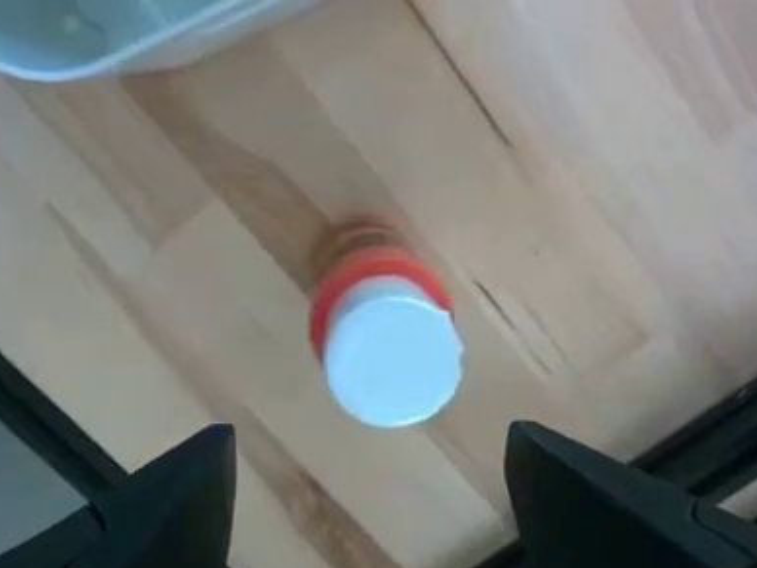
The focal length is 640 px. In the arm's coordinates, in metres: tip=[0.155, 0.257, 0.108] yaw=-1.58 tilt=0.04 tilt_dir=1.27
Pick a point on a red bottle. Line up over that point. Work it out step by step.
Red bottle: at (383, 348)
Where the gripper would land: (384, 412)
Error right in the image ≈ 0.000 m
Error up in the image ≈ 0.013 m
Image right, in the arm's axes = (cos(yaw), sin(yaw)) = (cos(-1.58), sin(-1.58)) = (-0.009, -1.000)
Image up, in the arm's axes = (-sin(yaw), cos(yaw)) = (1.000, -0.009)
Move = error right * image right + error up * image up = 0.000 * (-0.009, -1.000) + 0.013 * (1.000, -0.009) = (0.013, 0.000) m
Goal = tip + move = (0.155, 0.257) + (0.013, 0.000) = (0.168, 0.257) m
Distance to move = sqrt(0.013^2 + 0.000^2) = 0.013 m
Lined up to begin with (within 0.02 m)? 0.013 < 0.02, so yes
